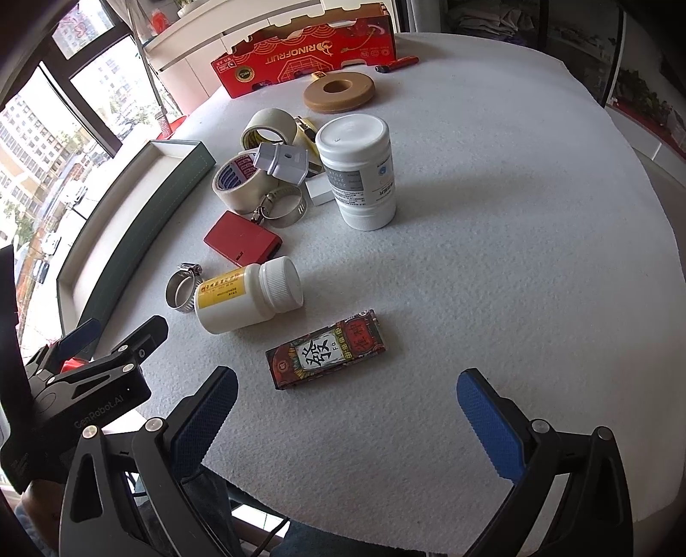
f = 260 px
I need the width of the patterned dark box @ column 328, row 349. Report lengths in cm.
2.4 centimetres.

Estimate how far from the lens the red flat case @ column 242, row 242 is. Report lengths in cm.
18.1 centimetres.

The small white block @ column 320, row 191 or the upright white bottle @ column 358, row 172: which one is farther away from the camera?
The small white block.

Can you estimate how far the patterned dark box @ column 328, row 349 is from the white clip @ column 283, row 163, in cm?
13.7 centimetres.

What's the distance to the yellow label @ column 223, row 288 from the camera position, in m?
0.139 metres.

